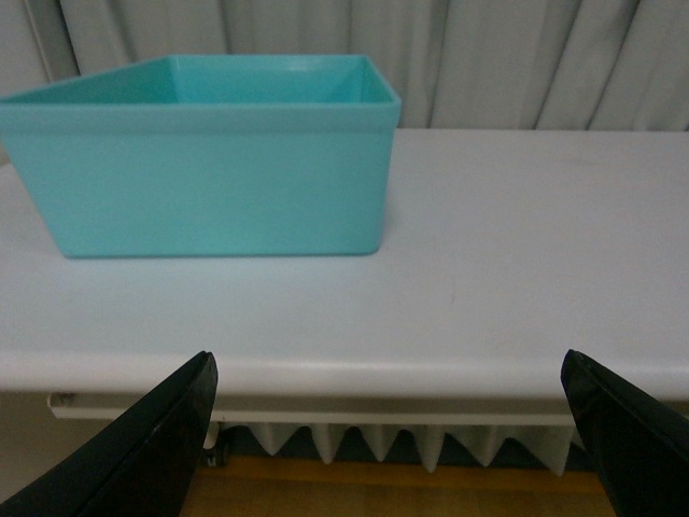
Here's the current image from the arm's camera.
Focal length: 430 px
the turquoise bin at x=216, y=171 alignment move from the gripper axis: left 0.094 m and down 0.021 m
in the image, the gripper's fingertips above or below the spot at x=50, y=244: below
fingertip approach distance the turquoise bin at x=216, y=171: 0.205 m
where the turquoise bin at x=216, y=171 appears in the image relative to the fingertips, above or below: above
